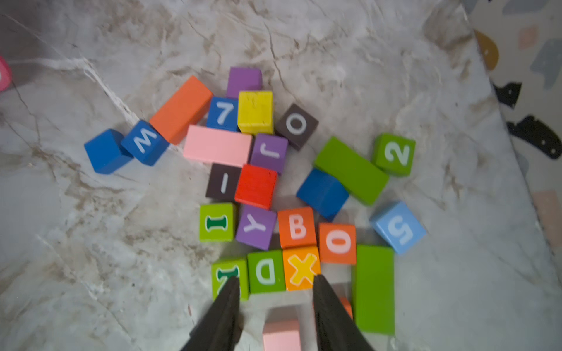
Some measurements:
Looking at this photo, what's the depth of the block at (184,110)? Use a full sentence. Answer: The photo places the block at (184,110) at a depth of 18.6 cm.
What's the move from fingertips to the cube at (108,155), per gripper axis? Use a full sentence. Answer: The end effector reaches the cube at (108,155) with its fingertips after moving 15.8 cm to the left, 2.1 cm up and 10.7 cm forward.
Which way is the block at (184,110), left or right of the gripper jaws? Use a full sentence. Answer: Horizontally, the block at (184,110) is offset from the gripper to the left.
Vertical misalignment, gripper frame, to the block at (184,110): how much and which way? Use a full sentence. Answer: The up/down offset of the block at (184,110) from the tool axis, in the end effector's frame, is 5.5 cm up.
